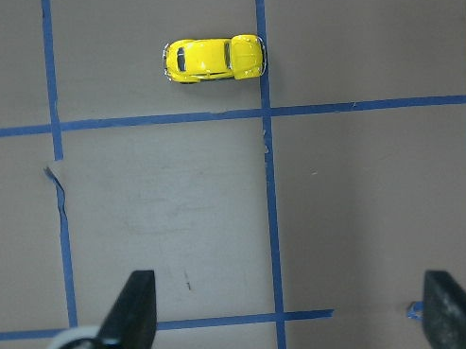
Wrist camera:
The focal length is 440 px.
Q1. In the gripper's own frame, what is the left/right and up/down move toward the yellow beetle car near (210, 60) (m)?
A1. Go 0.059 m to the left and 0.090 m up.

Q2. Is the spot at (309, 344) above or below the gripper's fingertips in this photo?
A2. The spot at (309, 344) appears below the gripper's fingertips in the photo.

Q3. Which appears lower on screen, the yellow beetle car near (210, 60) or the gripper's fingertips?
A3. The gripper's fingertips are lower in the photo.

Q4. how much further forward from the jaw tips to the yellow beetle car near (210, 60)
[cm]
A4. Approx. 31.1 cm.

